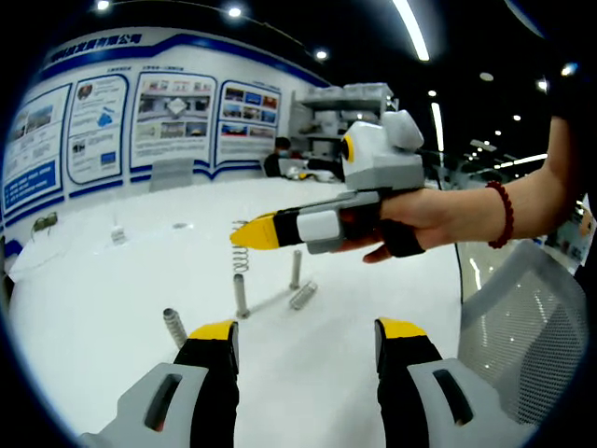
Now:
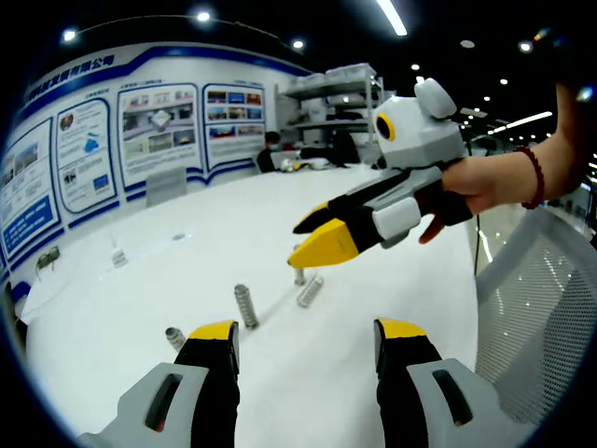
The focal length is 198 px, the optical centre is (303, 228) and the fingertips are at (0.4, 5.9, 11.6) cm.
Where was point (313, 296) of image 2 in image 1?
[306, 300]
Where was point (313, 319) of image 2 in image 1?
[306, 321]
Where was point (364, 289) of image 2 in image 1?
[354, 300]
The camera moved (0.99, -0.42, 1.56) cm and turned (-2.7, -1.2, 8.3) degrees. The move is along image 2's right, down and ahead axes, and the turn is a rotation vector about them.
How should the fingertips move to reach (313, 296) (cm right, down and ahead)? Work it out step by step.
In image 1: (306, 300)
Lens distortion: small
With the camera's turn undone = (306, 300) rotated by (2.7, 1.2, -8.3) degrees = (320, 288)
Parallax in y = 288 - 296 = -8 px, too small to triangulate
Estimated depth ≈ 24.3 cm
Right of the camera ≈ 1.4 cm
Down from the camera ≈ 8.7 cm
From the fingertips = (right, down, depth) - fingertips = (1.4, 8.7, 24.3) - (0.4, 5.9, 11.6) = (1.0, 2.8, 12.7) cm
If I closed now, would that point be between the fingertips? no
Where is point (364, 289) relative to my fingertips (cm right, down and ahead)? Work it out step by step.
In image 1: (354, 300)
Lens distortion: small
With the camera's turn undone = (354, 300) rotated by (2.7, 1.2, -8.3) degrees = (367, 282)
Parallax in y = 282 - 289 = -7 px, too small to triangulate
Estimated depth ≈ 24.8 cm
Right of the camera ≈ 8.2 cm
Down from the camera ≈ 8.2 cm
From the fingertips = (right, down, depth) - fingertips = (8.2, 8.2, 24.8) - (0.4, 5.9, 11.6) = (7.8, 2.3, 13.2) cm
If I closed now, would that point be between the fingertips? no
